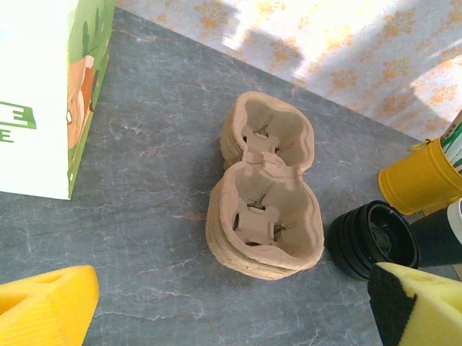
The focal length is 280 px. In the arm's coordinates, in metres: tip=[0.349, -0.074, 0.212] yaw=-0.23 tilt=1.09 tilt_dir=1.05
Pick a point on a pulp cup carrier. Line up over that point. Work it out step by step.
Pulp cup carrier: pixel (263, 194)
Going straight down, the gripper lands at: (126, 323)
Gap right in the image ~ 0.113 m
Gap up in the image ~ 0.124 m
Image right, in the arm's axes = (cos(yaw), sin(yaw)) = (cos(-0.23), sin(-0.23)) = (0.974, -0.228)
Image up, in the arm's axes = (-sin(yaw), cos(yaw)) = (0.228, 0.974)
Move = gap right * image right + gap up * image up = 0.113 * (0.974, -0.228) + 0.124 * (0.228, 0.974) = (0.138, 0.095) m
Target = tip + move = (0.349, -0.074) + (0.138, 0.095) = (0.487, 0.021) m
Length of the move = sqrt(0.138**2 + 0.095**2) = 0.168 m
Lined up before moving (within 0.02 m)? 0.168 >= 0.02, so no
